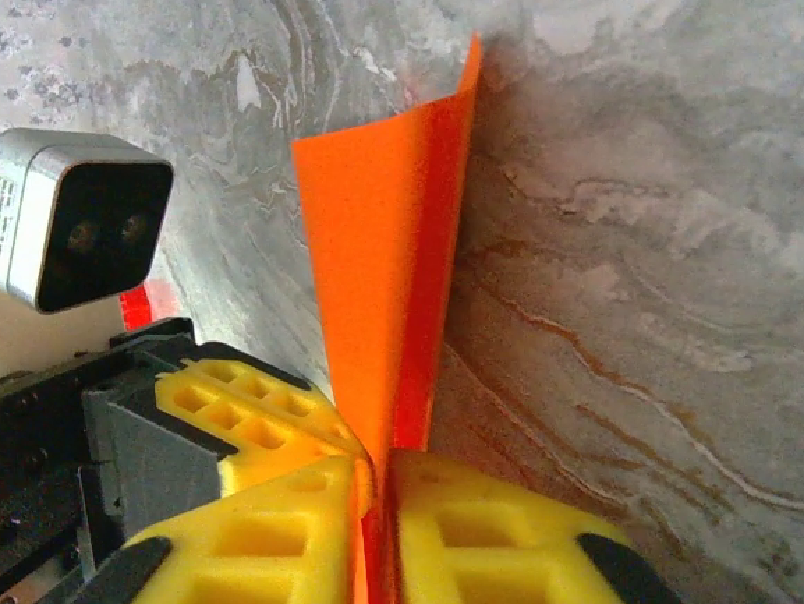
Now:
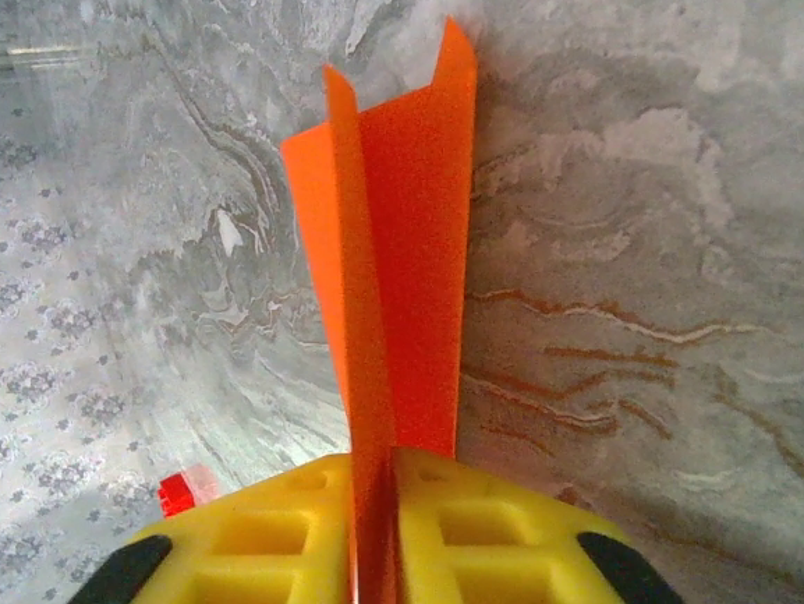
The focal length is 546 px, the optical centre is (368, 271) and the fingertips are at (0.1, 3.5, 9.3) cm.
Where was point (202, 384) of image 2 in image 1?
[181, 219]
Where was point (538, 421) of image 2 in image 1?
[537, 460]
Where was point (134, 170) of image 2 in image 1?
out of view
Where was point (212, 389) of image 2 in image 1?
[190, 230]
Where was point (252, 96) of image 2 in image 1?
out of view
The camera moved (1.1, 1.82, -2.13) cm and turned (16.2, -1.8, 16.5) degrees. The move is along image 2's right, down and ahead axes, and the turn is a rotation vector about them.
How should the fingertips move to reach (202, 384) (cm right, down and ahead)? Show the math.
In image 1: (181, 219)
Lens distortion: small
Corrected for the turn = (181, 219) rotated by (-16.2, 1.8, -16.5) degrees = (210, 427)
Shift in y = 427 - 384 = 43 px
Pixels from centre = 427 - 271 = 156 px
Depth = (focal length * move down - pixels from centre * move ahead) / shift = (546 * 1.82 - 156 * (-2.13)) / 43 = (993.72 - (-332.28)) / 43 = 1326 / 43 = 30.8 cm
Right of the camera = (x - centre x) * depth / focal length = (202 - 368) * 30.8 / 546 = -9.4 cm
Down from the camera = (y - centre y) * depth / focal length = (384 - 271) * 30.8 / 546 = 6.4 cm
From the fingertips = (right, down, depth) - fingertips = (-9.4, 6.4, 30.8) - (0.1, 3.5, 9.3) = (-9.5, 2.9, 21.5) cm
Would the fingertips close on that exact spot? no
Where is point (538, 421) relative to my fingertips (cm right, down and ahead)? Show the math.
In image 1: (537, 460)
Lens distortion: small
Corrected for the turn = (537, 460) rotated by (-16.2, 1.8, -16.5) degrees = (660, 587)
Shift in y = 587 - 421 = 166 px
Pixels from centre = 587 - 271 = 316 px
Depth = (focal length * move down - pixels from centre * move ahead) / shift = (546 * 1.82 - 316 * (-2.13)) / 166 = (993.72 - (-673.08)) / 166 = 1666.8 / 166 = 10.0 cm
Right of the camera = (x - centre x) * depth / focal length = (538 - 368) * 10.0 / 546 = 3.1 cm
Down from the camera = (y - centre y) * depth / focal length = (421 - 271) * 10.0 / 546 = 2.7 cm
From the fingertips = (right, down, depth) - fingertips = (3.1, 2.7, 10.0) - (0.1, 3.5, 9.3) = (3.0, -0.8, 0.7) cm
Would the fingertips close on that exact spot? maybe
